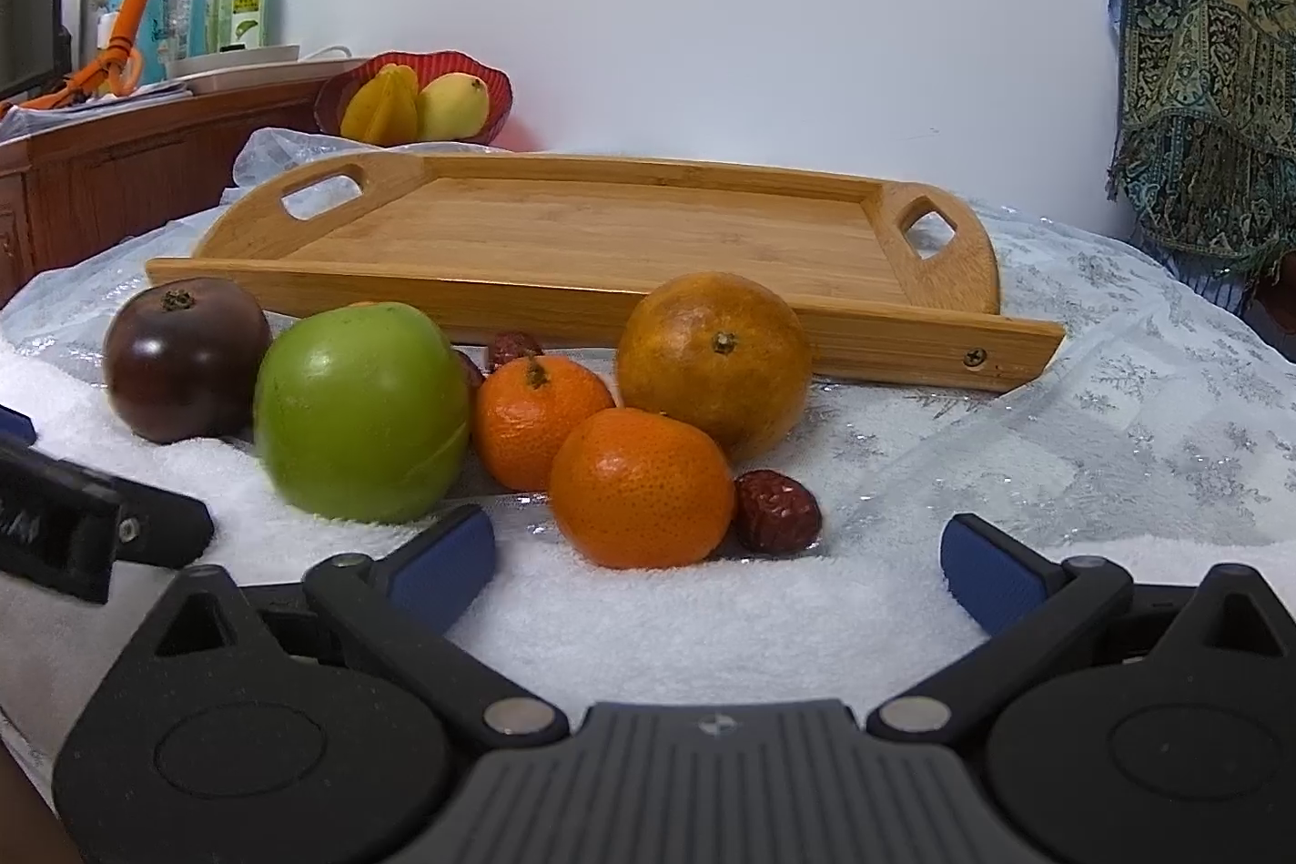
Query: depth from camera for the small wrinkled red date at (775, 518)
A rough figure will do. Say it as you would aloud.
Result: fifteen centimetres
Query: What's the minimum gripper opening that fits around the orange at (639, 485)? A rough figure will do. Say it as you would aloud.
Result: four centimetres
